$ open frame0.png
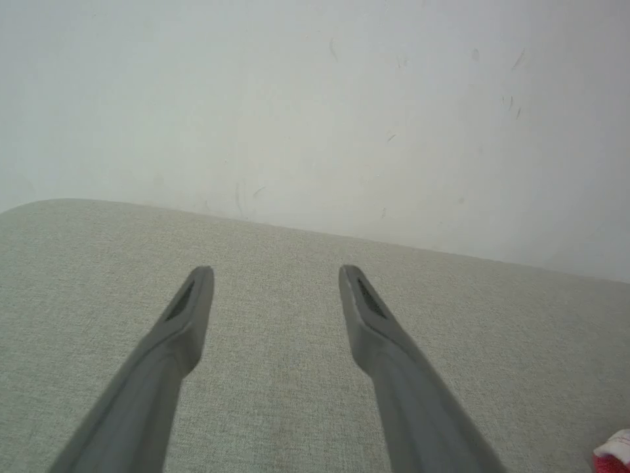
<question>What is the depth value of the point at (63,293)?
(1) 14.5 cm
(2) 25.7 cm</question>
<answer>2</answer>
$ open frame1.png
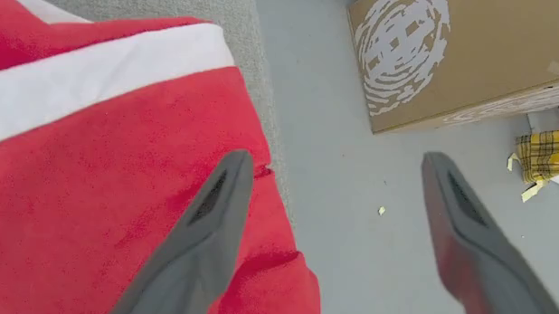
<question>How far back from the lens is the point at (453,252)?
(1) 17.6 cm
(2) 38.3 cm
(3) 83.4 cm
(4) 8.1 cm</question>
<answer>4</answer>
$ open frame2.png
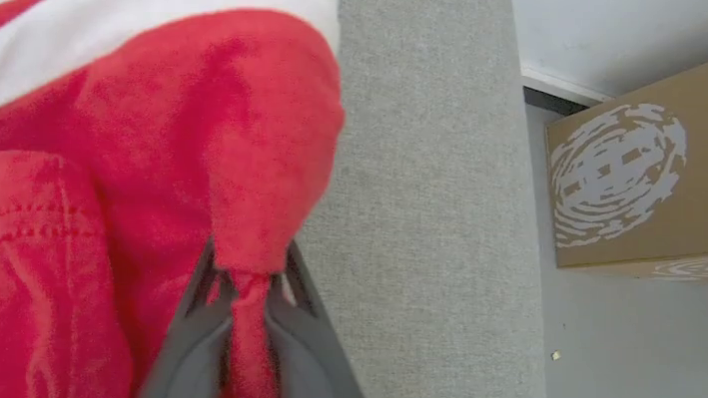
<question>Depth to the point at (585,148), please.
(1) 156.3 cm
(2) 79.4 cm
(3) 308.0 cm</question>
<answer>2</answer>
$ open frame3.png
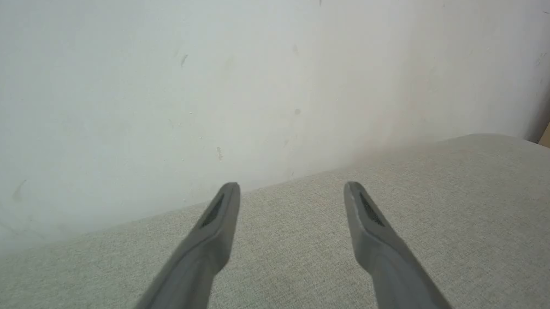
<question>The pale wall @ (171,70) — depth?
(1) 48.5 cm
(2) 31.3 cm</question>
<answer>2</answer>
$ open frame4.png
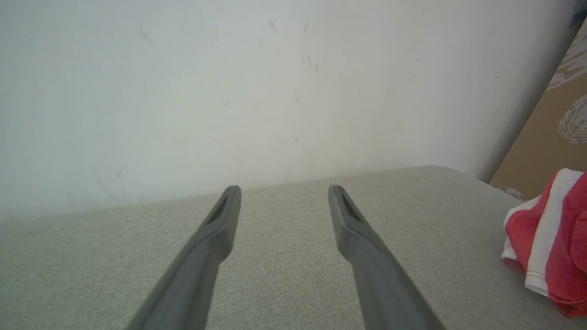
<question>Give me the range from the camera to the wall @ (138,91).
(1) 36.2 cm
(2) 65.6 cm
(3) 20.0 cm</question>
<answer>1</answer>
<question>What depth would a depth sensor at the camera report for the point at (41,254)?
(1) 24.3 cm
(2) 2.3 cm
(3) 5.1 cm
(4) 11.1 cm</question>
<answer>1</answer>
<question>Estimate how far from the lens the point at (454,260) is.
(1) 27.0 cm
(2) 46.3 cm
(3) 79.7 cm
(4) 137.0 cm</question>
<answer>1</answer>
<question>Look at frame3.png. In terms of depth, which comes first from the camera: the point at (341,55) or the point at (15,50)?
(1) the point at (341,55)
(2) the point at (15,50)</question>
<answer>2</answer>
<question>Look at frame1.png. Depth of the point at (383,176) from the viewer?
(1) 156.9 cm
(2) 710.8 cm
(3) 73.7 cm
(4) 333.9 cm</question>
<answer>3</answer>
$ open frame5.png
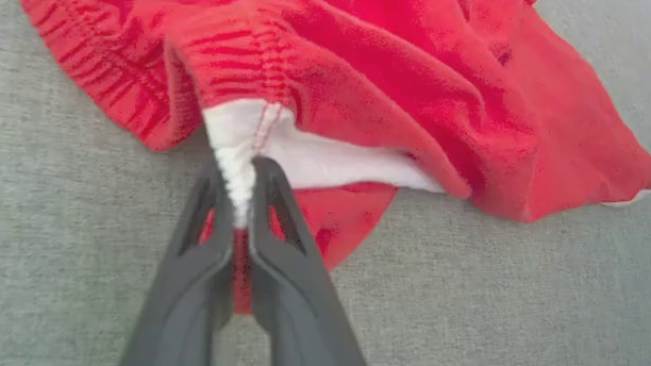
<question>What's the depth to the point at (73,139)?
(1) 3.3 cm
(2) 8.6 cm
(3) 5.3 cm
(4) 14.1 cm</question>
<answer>4</answer>
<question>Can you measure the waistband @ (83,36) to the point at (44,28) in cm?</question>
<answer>1.4 cm</answer>
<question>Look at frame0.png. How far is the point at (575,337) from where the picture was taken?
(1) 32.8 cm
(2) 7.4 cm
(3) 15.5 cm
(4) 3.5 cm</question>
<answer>1</answer>
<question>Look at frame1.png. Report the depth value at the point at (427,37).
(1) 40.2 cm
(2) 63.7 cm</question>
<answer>2</answer>
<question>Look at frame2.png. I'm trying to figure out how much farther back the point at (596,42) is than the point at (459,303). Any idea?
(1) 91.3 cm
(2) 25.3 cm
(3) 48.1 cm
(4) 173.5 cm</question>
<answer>3</answer>
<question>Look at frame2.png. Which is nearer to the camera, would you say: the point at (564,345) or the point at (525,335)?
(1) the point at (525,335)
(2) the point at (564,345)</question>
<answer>1</answer>
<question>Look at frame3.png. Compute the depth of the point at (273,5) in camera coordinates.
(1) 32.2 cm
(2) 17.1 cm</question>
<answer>1</answer>
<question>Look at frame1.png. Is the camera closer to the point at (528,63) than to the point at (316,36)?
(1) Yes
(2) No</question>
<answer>1</answer>
